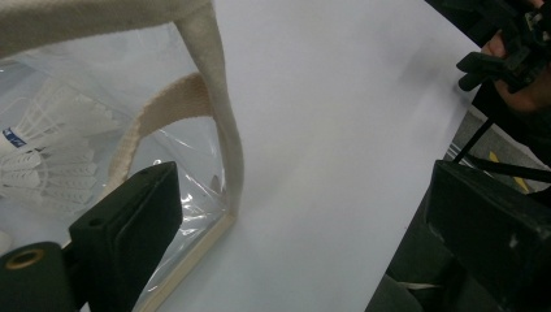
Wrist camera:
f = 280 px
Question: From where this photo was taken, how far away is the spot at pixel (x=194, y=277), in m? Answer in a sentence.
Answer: The spot at pixel (x=194, y=277) is at a depth of 0.228 m.

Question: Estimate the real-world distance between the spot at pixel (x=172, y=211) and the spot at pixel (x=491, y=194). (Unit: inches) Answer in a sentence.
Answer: The estimated distance from the spot at pixel (x=491, y=194) to the spot at pixel (x=172, y=211) is 3.5 in.

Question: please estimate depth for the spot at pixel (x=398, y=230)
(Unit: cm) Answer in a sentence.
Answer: Measured from the camera, the spot at pixel (x=398, y=230) is 30.6 cm away.

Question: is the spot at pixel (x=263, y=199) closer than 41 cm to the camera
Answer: Yes

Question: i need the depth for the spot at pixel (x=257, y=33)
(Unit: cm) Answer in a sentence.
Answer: The spot at pixel (x=257, y=33) appears at a camera distance of 35.6 cm.

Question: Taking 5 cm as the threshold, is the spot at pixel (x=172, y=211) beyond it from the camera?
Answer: Yes

